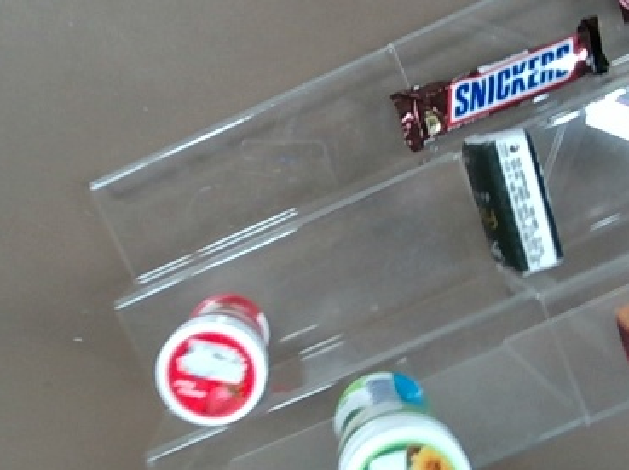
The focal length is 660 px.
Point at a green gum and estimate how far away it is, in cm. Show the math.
Location: (401, 465)
Edges: (337, 465), (468, 456)
Apparent span = sqrt((468 - 337)^2 + (465 - 456)^2) = 131 px
True span: about 5.4 cm
Distance = focal length * true span / apparent span = 660 * 5.4 / 131 = 27.2 cm
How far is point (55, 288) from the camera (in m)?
0.498
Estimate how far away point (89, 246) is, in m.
0.493
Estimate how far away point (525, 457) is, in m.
0.514
